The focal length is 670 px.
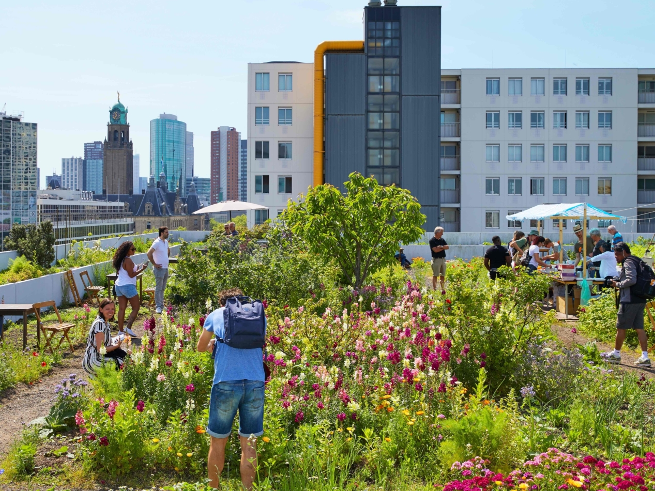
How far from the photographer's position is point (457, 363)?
6.83m

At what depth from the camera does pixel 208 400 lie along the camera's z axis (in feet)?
19.8

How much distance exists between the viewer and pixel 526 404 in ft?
21.2

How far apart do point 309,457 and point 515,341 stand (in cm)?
316

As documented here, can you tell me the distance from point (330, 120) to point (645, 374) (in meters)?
37.5

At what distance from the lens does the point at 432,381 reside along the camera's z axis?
18.6 ft

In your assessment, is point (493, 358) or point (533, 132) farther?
point (533, 132)

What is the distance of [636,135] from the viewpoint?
4703 cm

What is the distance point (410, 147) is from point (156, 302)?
34.0 m

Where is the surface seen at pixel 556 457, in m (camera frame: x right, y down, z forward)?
(1.39, 1.29, 4.12)

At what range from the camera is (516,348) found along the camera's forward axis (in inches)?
272

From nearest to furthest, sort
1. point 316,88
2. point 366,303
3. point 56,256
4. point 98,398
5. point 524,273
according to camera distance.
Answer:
point 98,398, point 524,273, point 366,303, point 56,256, point 316,88

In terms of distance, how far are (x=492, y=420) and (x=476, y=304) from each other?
2.06m

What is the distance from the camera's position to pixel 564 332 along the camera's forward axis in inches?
449

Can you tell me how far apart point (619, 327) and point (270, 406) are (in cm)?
584

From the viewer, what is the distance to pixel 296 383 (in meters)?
5.84

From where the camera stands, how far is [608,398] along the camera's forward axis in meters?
6.34

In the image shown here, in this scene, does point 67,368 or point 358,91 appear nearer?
point 67,368

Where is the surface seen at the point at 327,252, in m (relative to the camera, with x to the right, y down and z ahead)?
(0.00, 0.13, 12.34)

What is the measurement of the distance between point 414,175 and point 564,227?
32.7 ft

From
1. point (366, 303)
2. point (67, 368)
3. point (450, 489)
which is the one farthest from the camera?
point (366, 303)

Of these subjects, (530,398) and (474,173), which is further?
(474,173)

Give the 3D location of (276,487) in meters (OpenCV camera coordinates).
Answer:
(-0.36, 1.71, 4.70)
